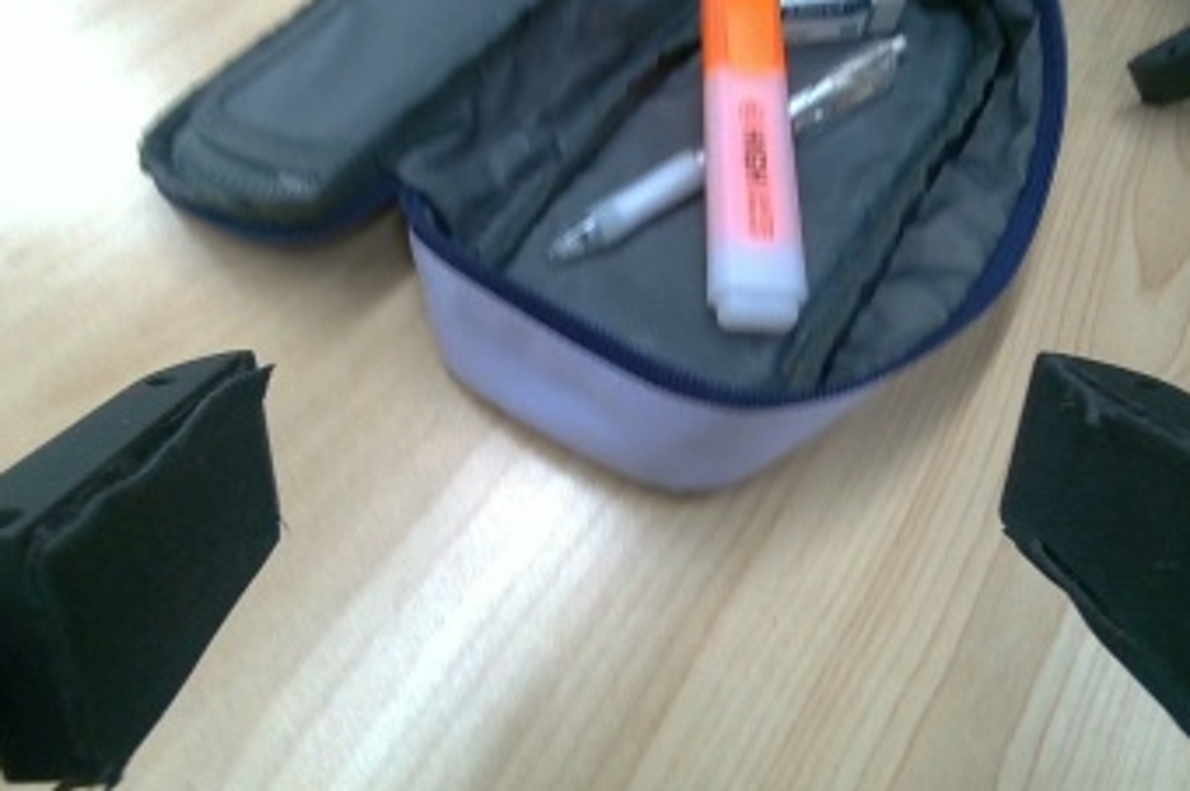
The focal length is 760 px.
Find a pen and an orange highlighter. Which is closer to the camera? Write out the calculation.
Pen: at (862, 75), depth: about 24.8 cm
Orange highlighter: at (757, 274), depth: about 19.6 cm
Depths: 19.6 < 24.8
Closer to the camera: orange highlighter
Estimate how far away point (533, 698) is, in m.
0.171
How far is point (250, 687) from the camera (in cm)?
17.2
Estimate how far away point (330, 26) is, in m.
0.254
